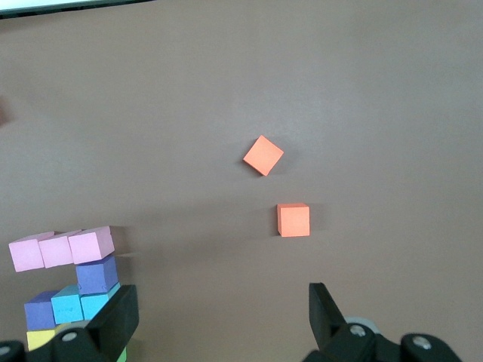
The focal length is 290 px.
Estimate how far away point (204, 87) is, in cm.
64.5
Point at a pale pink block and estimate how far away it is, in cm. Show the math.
Location: (26, 253)
Opposite edges: (30, 236), (37, 268)
Apparent size = √((37 − 30)² + (268 − 236)²) = 33 px
Physical size ≈ 6.8 cm
Distance = focal length × physical size / apparent size = 290 × 6.8 / 33 = 59.8 cm
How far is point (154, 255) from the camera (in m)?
0.672
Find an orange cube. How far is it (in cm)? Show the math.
Location: (264, 154)
Opposite edges: (254, 167), (272, 143)
Apparent size = √((272 − 254)² + (167 − 143)²) = 30 px
Physical size ≈ 6.2 cm
Distance = focal length × physical size / apparent size = 290 × 6.2 / 30 = 59.9 cm
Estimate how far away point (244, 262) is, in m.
0.676
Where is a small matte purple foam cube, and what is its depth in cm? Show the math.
Location: (96, 275)
Opposite edges: (94, 261), (99, 293)
Apparent size = √((99 − 94)² + (293 − 261)²) = 32 px
Physical size ≈ 6.9 cm
Distance = focal length × physical size / apparent size = 290 × 6.9 / 32 = 62.5 cm
